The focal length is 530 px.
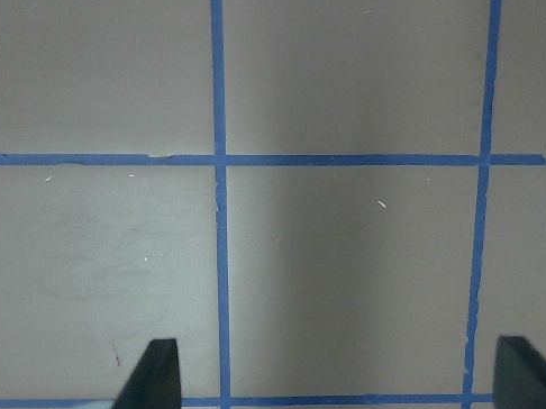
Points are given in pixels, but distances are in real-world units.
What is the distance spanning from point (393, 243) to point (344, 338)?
0.104 meters

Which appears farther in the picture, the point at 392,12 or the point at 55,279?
the point at 55,279

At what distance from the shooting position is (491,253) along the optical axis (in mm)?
484

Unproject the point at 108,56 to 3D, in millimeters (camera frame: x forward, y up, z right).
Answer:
(462, 127, -141)

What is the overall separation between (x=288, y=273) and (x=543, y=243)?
242mm

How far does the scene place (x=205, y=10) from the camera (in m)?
0.454

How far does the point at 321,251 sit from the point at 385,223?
0.065 m

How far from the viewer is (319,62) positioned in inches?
18.08

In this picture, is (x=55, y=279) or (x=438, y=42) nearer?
(x=438, y=42)

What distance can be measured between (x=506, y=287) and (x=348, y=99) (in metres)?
0.233

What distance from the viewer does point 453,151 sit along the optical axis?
1.541ft

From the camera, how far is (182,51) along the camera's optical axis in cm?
46.0

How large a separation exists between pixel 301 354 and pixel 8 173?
1.034 ft

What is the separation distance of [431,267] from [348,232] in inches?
3.42

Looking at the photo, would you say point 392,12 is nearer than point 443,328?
Yes

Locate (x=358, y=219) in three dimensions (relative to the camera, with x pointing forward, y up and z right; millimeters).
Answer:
(481, -14, 79)

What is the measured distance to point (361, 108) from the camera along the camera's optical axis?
465 millimetres

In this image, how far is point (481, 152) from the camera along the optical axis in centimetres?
46.9

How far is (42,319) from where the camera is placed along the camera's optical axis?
0.501 metres

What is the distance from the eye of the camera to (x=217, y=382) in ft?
1.671

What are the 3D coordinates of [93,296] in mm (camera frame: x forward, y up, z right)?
(497, -86, -167)
